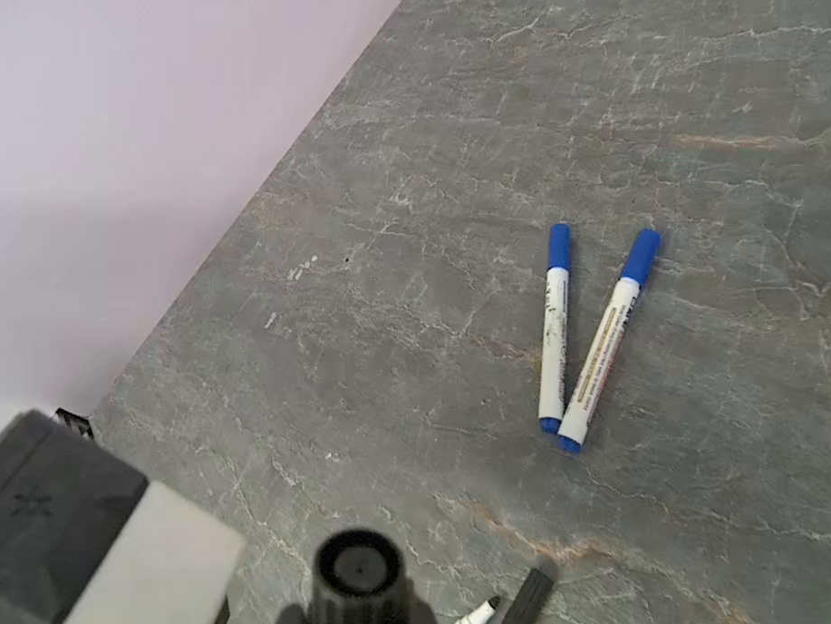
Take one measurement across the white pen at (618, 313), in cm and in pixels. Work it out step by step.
Physical size ≈ 13.9 cm
Edges: (565, 449), (651, 229)
Size in pixels = √((651 - 565)² + (449 - 229)²) = 236 px
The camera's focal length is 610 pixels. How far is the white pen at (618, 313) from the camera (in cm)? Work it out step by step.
Depth = focal length · physical size / size in pixels = 610 · 13.9 / 236 = 35.9 cm
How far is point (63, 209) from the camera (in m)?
0.637
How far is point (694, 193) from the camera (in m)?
0.386
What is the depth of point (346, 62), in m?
0.736
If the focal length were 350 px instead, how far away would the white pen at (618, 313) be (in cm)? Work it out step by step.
Depth = focal length · physical size / size in pixels = 350 · 13.9 / 236 = 20.6 cm
